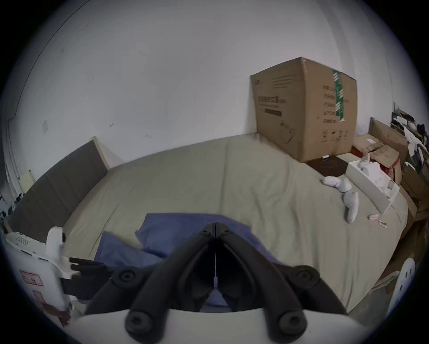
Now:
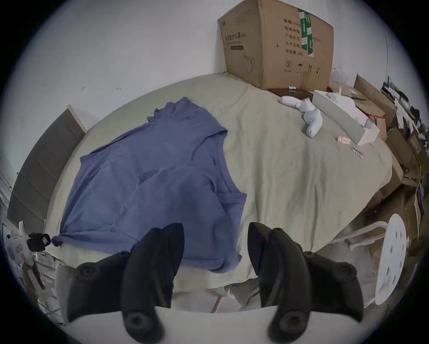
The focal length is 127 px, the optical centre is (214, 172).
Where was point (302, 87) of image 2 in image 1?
[333, 153]
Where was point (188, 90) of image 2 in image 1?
[225, 157]
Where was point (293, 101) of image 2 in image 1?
[334, 181]
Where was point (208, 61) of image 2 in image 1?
[240, 121]
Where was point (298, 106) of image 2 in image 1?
[338, 186]
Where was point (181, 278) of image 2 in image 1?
out of view
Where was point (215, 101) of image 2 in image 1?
[262, 181]
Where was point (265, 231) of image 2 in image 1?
on the gripper
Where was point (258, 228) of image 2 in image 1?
on the gripper
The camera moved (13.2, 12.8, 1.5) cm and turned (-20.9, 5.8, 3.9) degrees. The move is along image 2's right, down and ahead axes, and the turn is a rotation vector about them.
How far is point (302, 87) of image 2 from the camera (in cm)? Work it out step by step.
Match in image 1: (333, 153)
Lens distortion: too large to triangulate
Estimated depth: about 49.0 cm
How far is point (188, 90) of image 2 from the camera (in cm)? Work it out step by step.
Match in image 1: (225, 157)
Lens distortion: too large to triangulate
Estimated depth: about 60.3 cm
